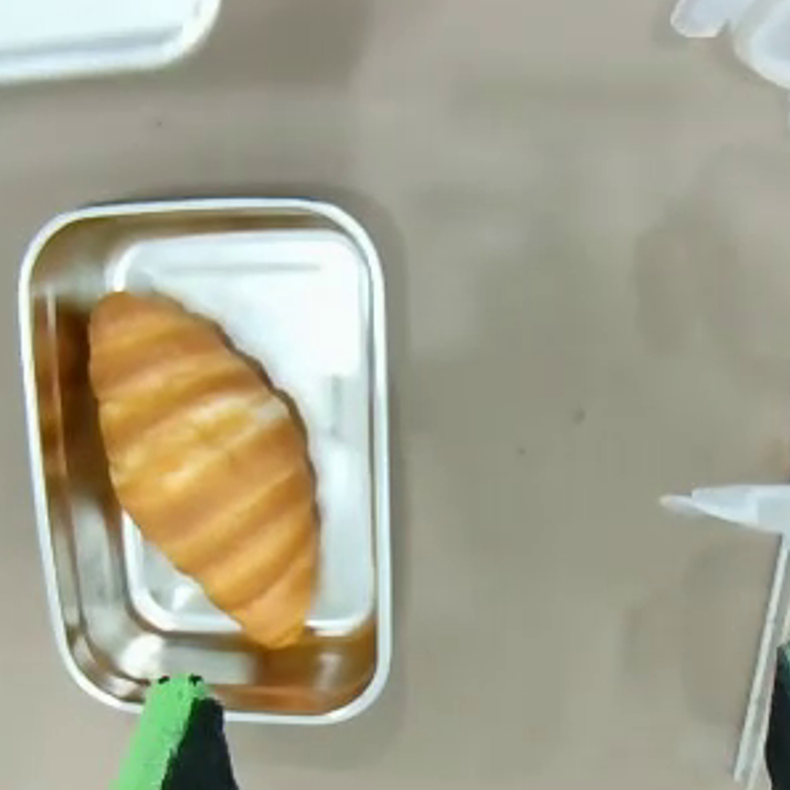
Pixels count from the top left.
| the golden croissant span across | 70 mm |
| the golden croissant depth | 327 mm |
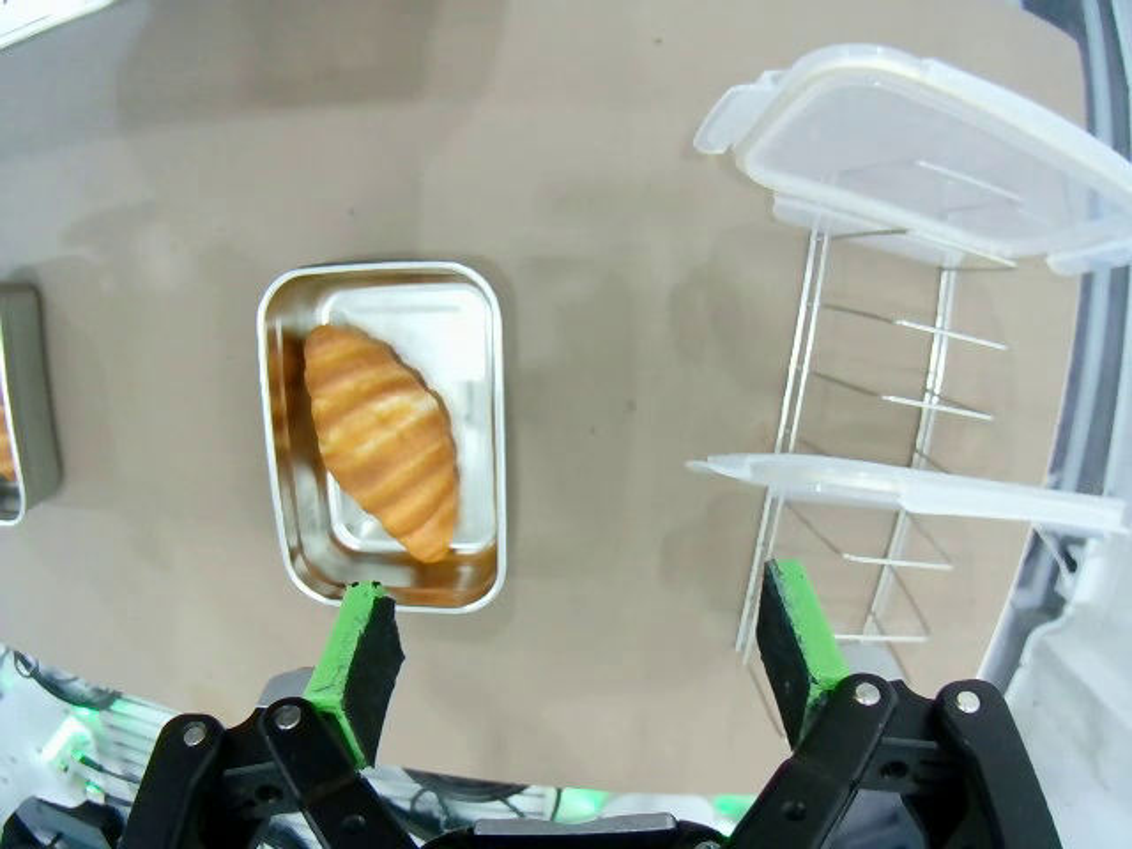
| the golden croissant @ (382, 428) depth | 327 mm |
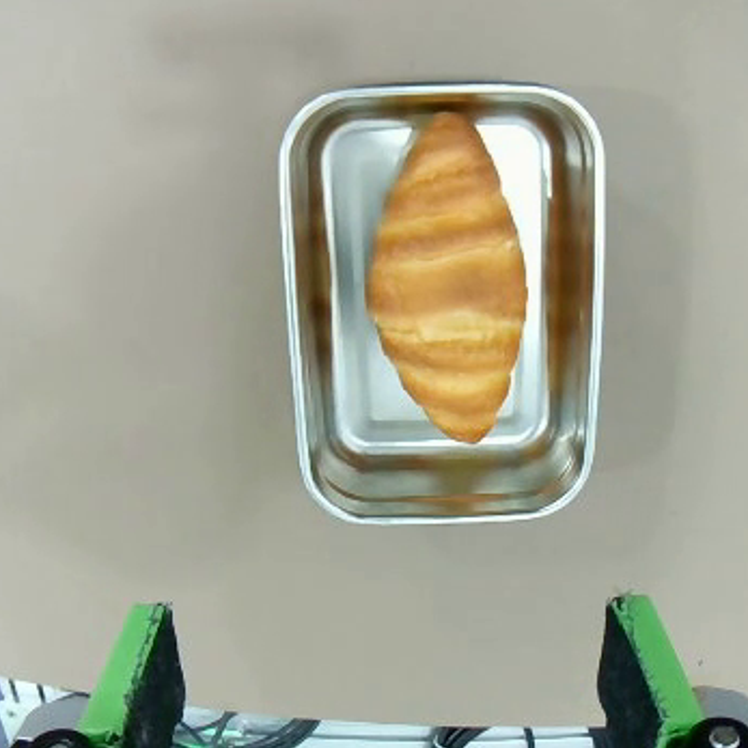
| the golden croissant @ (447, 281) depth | 311 mm |
